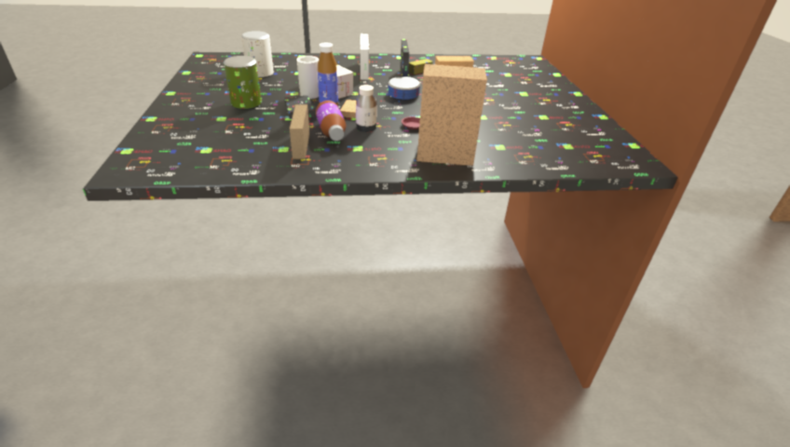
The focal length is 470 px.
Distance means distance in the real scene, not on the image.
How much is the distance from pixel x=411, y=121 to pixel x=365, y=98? roughly 6 inches
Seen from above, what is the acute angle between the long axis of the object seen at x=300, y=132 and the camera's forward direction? roughly 6 degrees
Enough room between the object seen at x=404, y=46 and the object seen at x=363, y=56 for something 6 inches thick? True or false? false
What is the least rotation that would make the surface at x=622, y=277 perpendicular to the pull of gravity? roughly 90 degrees
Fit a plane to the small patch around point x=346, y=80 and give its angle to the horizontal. roughly 90 degrees
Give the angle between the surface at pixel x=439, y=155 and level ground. roughly 90 degrees
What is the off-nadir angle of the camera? roughly 53 degrees
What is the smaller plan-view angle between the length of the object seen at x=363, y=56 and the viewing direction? roughly 5 degrees
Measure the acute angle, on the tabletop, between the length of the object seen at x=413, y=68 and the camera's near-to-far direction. roughly 52 degrees
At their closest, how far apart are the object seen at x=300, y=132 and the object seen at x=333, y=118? roughly 1 inch
